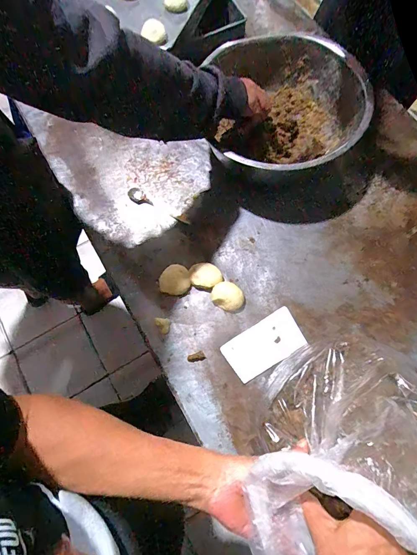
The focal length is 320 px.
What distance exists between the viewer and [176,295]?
63.9 cm

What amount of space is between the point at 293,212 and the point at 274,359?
30.7cm

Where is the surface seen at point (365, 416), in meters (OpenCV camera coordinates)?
(0.177, 0.157, 0.355)

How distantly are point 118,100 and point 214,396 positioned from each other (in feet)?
1.819

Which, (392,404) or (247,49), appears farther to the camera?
(247,49)

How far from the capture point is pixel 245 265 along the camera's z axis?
66.5 cm

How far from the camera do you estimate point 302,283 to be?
2.124 feet

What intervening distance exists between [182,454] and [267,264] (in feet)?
1.333

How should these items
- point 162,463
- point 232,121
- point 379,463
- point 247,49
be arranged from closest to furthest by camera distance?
point 379,463 → point 162,463 → point 232,121 → point 247,49

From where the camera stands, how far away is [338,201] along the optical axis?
2.273 feet

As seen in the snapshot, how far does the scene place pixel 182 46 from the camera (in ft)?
2.468

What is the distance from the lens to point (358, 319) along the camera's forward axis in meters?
0.622

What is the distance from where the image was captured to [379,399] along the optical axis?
0.374 meters

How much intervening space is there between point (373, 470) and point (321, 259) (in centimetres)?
42.2

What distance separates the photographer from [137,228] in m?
0.692

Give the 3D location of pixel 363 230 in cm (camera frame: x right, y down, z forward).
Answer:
(33.6, -10.3, 68.8)

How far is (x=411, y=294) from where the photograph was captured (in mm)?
646

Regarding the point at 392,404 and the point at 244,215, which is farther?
the point at 244,215

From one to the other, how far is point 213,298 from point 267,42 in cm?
56.5

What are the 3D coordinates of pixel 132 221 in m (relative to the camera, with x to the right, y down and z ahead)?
(-0.166, -0.123, 0.694)

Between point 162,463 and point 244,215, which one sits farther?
point 244,215

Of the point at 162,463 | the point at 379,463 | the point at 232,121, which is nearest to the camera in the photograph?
the point at 379,463

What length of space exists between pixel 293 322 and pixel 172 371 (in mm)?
255
